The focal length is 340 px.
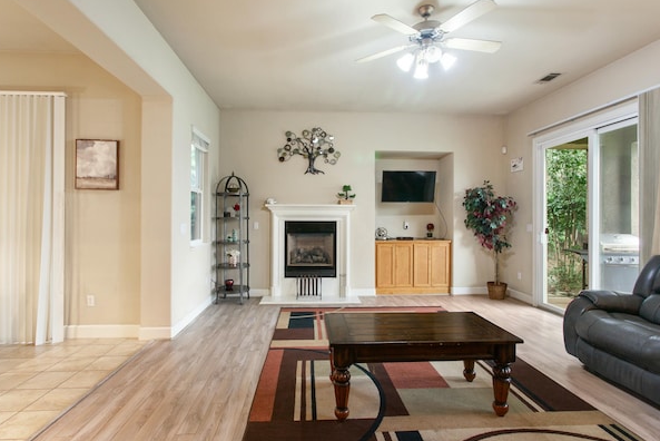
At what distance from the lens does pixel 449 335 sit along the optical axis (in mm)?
2173

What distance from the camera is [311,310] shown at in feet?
15.4

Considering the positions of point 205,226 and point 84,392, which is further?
point 205,226

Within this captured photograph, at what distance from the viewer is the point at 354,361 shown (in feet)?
6.67

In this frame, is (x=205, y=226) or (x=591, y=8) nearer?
(x=591, y=8)

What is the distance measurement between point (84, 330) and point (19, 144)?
198cm

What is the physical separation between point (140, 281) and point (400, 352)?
2.79 metres

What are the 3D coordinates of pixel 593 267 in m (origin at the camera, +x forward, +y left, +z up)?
(4.09, -3.12, -0.56)

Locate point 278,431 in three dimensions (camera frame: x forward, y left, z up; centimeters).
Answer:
(195, 30, -122)

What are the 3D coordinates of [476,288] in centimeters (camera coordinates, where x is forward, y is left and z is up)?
(568, -243, -114)

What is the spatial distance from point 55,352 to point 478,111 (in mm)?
6271

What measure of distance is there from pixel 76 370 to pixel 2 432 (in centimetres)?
83

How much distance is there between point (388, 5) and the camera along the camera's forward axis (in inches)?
106

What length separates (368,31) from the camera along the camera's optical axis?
3.08 metres

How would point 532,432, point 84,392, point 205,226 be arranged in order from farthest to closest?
point 205,226
point 84,392
point 532,432

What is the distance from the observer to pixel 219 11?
109 inches

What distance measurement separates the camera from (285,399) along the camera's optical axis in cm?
231

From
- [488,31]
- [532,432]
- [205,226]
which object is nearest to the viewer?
[532,432]

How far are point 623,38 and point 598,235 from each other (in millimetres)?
2116

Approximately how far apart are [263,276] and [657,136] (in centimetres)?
498

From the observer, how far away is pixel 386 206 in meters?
6.11

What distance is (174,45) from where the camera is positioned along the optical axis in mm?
3313

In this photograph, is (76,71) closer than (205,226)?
Yes
